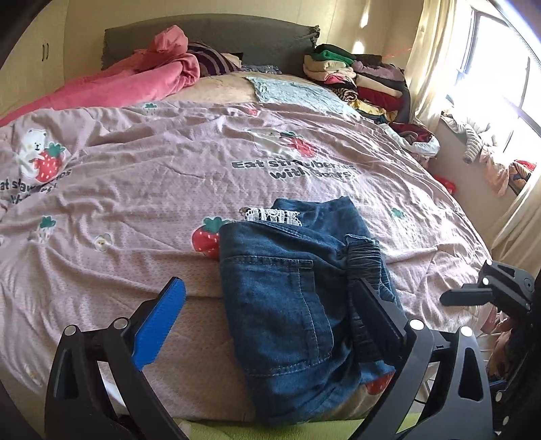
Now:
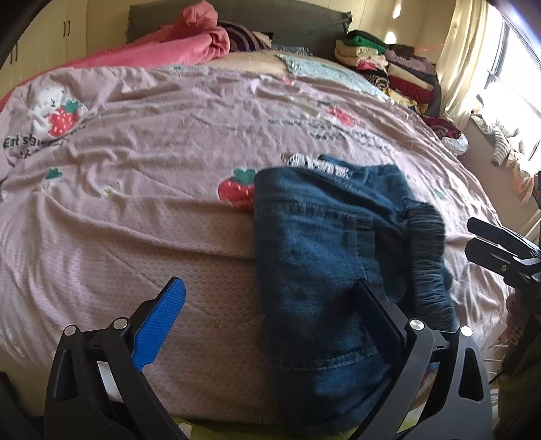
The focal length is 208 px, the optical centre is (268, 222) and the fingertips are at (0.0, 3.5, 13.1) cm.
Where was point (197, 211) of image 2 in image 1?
[176, 261]
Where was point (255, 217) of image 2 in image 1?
[220, 267]
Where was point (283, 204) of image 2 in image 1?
[239, 257]
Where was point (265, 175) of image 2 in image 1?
[226, 232]
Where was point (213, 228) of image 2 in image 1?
[190, 274]
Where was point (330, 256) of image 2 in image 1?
[277, 294]
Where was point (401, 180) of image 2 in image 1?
[351, 212]
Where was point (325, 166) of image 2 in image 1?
[276, 214]
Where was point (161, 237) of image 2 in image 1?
[152, 285]
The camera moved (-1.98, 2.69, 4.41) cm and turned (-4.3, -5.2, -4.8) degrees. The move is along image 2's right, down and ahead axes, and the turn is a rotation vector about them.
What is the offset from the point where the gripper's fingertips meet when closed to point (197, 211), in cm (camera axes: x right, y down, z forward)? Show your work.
In image 1: (176, 261)
Lens distortion: too large to triangulate
Depth by eye ~ 16.5 cm
Right of the camera ~ -5.9 cm
Down from the camera ~ -1.0 cm
Offset = (right, down, depth) - fingertips = (-5.9, -1.0, 16.5) - (0.0, 3.5, 13.1) = (-5.9, -4.5, 3.4) cm
Between the fingers? no
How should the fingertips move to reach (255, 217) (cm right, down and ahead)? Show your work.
In image 1: (220, 267)
Lens distortion: too large to triangulate
Depth by eye ~ 14.5 cm
Right of the camera = (x - centre x) * depth / focal length = (255 - 268) * 14.5 / 208 = -0.9 cm
Down from the camera = (y - centre y) * depth / focal length = (217 - 222) * 14.5 / 208 = -0.3 cm
Offset = (right, down, depth) - fingertips = (-0.9, -0.3, 14.5) - (0.0, 3.5, 13.1) = (-0.9, -3.8, 1.4) cm
Between the fingers? no
